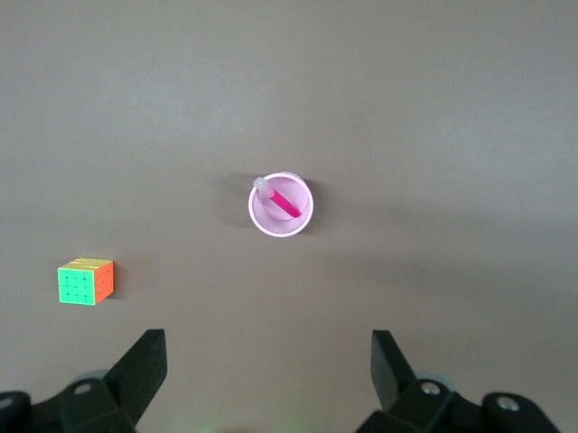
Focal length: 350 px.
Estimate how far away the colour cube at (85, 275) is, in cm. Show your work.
Real size ≈ 8.2 cm
Edges: (85, 257), (85, 304)
Size in pixels = 304 - 257 = 47 px
Depth = focal length · real size / size in pixels = 350 · 8.2 / 47 = 61.1 cm
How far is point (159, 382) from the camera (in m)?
0.144
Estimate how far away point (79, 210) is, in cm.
59.7
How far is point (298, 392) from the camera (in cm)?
64.7
